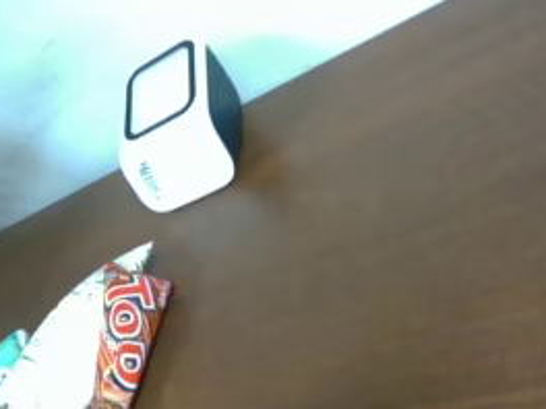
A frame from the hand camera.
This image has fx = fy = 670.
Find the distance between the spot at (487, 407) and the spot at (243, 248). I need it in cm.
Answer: About 21.7cm.
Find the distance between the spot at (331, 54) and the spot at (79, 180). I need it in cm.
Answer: About 30.6cm.
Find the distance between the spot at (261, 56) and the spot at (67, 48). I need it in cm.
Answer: About 18.9cm.
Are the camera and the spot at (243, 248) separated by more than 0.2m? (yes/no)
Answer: Yes
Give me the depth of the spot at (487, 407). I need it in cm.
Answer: Maybe 27.8cm.
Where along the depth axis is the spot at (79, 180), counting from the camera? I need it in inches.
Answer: Maybe 29.0in.
